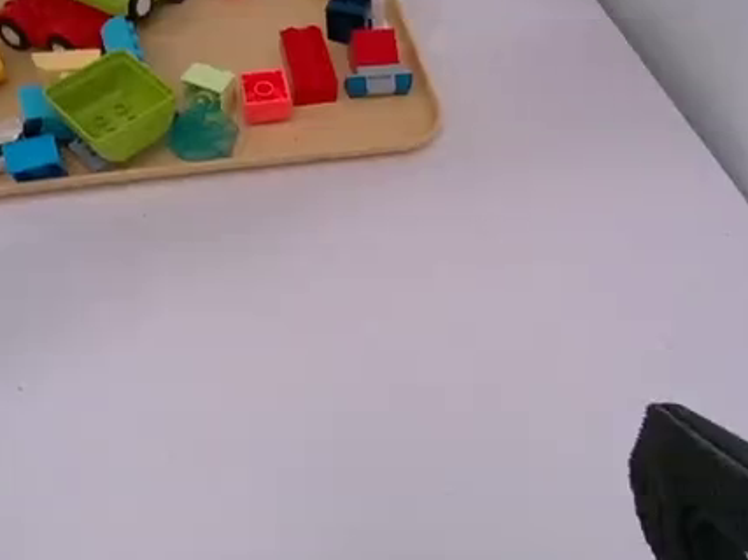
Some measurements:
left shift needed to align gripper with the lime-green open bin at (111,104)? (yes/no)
Yes
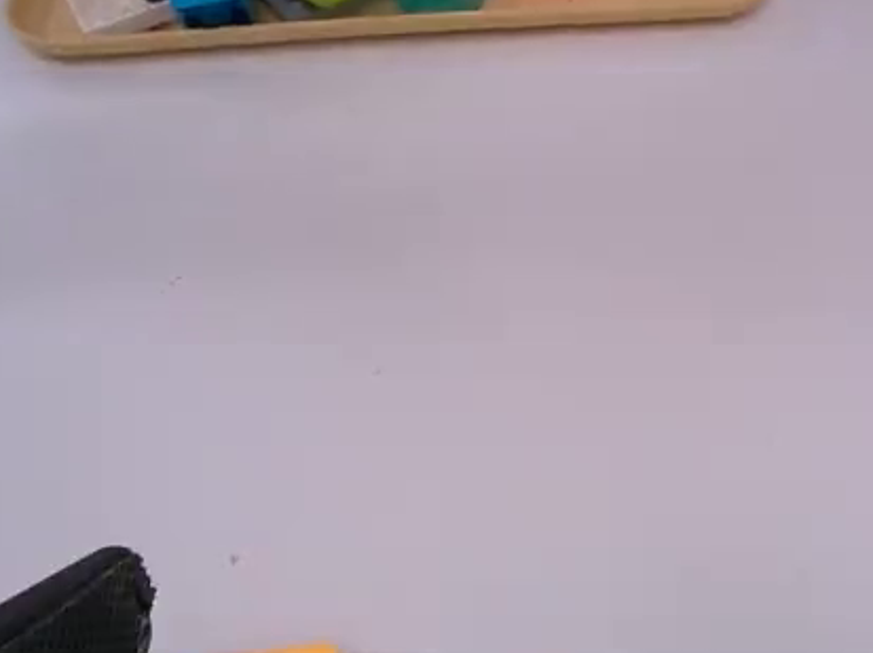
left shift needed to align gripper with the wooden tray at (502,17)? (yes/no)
Yes
